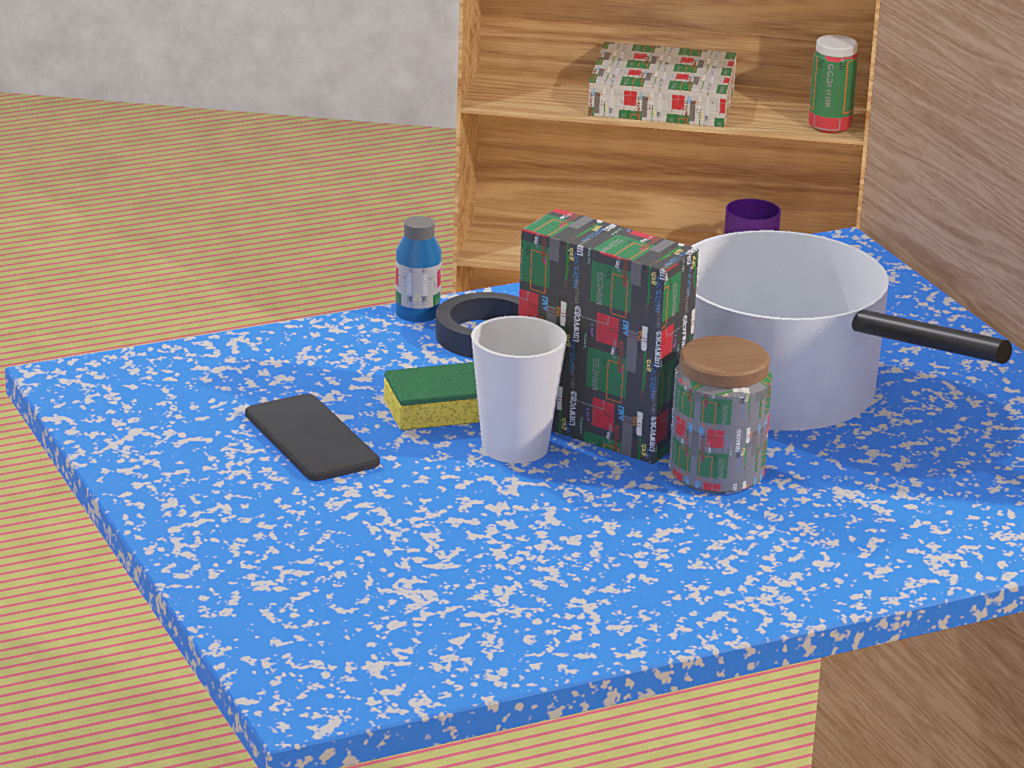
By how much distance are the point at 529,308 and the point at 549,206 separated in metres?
2.10

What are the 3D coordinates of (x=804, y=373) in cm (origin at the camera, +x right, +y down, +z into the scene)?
(26.8, -1.0, 277.5)

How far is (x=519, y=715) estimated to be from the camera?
7.844ft

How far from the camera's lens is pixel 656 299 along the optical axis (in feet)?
8.74

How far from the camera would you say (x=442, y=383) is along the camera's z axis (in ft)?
9.17

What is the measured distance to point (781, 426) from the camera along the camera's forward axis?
9.186ft

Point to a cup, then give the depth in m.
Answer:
(517, 385), 2.683 m

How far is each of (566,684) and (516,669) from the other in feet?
0.15

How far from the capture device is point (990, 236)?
118.65 inches

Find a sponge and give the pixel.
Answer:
(432, 395)

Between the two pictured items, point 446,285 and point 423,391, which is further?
point 446,285

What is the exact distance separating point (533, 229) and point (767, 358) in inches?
9.54

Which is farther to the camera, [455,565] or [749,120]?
[749,120]

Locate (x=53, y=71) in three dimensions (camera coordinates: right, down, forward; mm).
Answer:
(-897, -612, 5928)

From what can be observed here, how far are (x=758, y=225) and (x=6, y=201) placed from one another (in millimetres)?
1559

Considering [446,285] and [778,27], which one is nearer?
[778,27]

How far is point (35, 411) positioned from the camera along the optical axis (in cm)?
279.2

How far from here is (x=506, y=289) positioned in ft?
10.04

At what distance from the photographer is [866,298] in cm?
289.2
